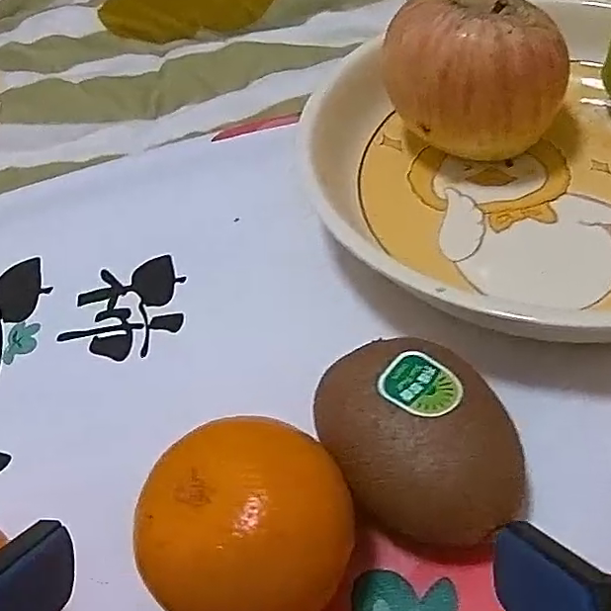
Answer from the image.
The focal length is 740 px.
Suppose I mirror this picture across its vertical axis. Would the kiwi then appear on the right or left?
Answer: left
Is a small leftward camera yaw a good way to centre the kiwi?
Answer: no
